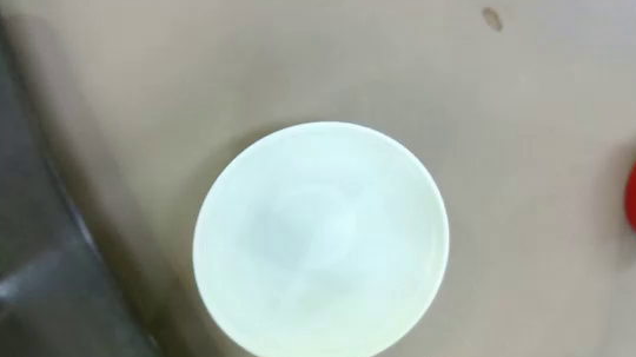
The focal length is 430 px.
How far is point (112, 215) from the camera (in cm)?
21.1
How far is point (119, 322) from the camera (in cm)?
22.2
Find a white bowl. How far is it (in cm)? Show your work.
Position in the image: (320, 243)
Edge pixels: (192, 245), (449, 245)
Apparent size = 449 - 192 = 257 px
True size ≈ 11.0 cm
Distance from the camera = focal length · true size / apparent size = 430 · 11.0 / 257 = 18.4 cm
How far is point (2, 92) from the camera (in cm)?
18.6
